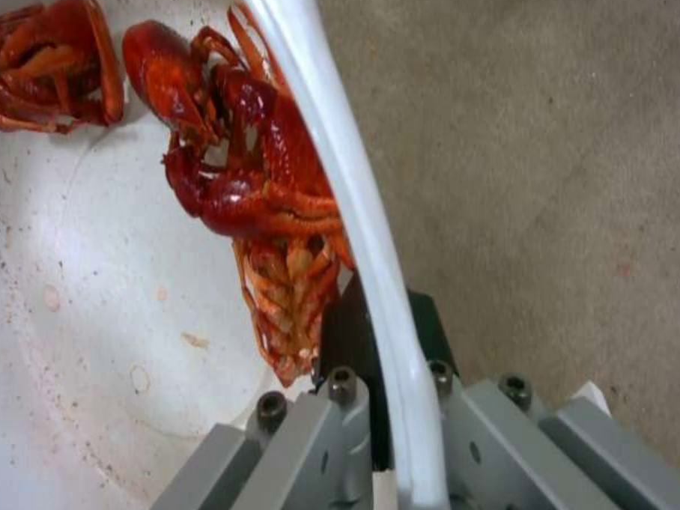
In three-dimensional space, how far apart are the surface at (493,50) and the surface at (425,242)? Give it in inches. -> 10.8 inches
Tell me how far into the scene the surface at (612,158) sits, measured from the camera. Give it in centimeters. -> 59.9 centimeters
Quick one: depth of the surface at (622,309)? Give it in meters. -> 0.625 meters
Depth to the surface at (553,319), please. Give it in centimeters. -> 65.3 centimeters
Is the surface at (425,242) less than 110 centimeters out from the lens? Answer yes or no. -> Yes
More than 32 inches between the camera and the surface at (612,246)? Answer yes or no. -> No
